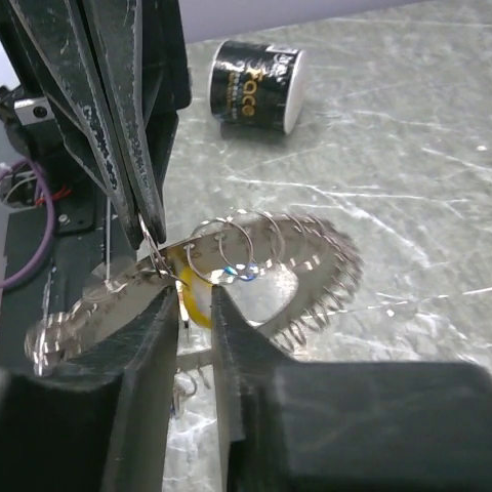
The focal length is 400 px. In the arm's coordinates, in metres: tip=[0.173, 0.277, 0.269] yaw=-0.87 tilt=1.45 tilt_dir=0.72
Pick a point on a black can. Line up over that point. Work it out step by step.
Black can: at (257, 74)
Where the gripper would land: (235, 418)
Offset right in the picture: about 0.043 m
Offset up in the picture: about 0.358 m
Picture right, in the arm's axes = (cos(yaw), sin(yaw)) = (cos(-0.87), sin(-0.87)) = (0.645, -0.764)
Picture up, in the arm's axes = (-sin(yaw), cos(yaw)) = (0.764, 0.645)
Move = offset right * picture right + offset up * picture up = 0.043 * (0.645, -0.764) + 0.358 * (0.764, 0.645) = (0.301, 0.198) m
Target = tip + move = (0.173, 0.277) + (0.301, 0.198) = (0.474, 0.475) m
Distance to move = sqrt(0.301^2 + 0.198^2) = 0.360 m
Lined up before the move (within 0.02 m)? 0.360 >= 0.02, so no
